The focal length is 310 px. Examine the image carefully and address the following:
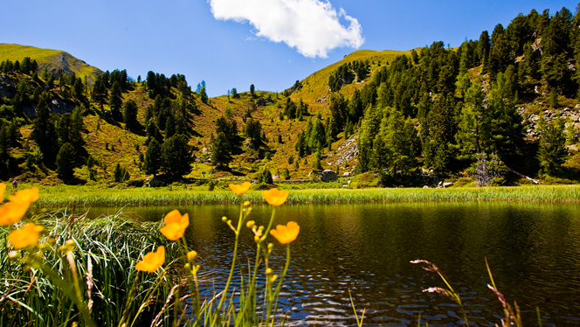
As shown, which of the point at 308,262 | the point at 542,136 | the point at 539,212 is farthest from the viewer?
the point at 542,136

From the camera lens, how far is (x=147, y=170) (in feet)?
233

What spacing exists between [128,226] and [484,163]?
5829 centimetres

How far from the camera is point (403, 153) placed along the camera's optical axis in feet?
203

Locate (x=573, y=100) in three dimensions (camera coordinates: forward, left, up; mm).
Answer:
(62608, -59058, 13185)

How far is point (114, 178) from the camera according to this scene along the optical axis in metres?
66.4

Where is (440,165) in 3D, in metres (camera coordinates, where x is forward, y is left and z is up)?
(58.63, -28.66, -0.39)

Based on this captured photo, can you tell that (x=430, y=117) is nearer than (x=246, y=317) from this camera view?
No

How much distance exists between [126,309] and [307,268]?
11.3 metres

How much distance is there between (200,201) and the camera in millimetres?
44629

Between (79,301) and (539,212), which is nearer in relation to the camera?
(79,301)

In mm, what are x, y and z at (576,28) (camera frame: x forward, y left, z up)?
(73685, -71054, 33391)

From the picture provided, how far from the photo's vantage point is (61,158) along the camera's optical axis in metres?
65.4

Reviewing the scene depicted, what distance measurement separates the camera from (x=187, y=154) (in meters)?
74.5

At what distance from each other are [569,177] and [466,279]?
53714 mm

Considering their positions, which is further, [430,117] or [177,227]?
[430,117]

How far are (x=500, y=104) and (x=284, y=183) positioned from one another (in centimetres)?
4575

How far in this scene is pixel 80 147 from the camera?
79.6m

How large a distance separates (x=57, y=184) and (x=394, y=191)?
63020 mm

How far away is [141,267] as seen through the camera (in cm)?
144

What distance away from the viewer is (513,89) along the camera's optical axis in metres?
69.0

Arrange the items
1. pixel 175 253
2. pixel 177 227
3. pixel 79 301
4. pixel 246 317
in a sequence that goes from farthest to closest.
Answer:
pixel 175 253
pixel 246 317
pixel 177 227
pixel 79 301

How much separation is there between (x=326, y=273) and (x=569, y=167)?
2310 inches
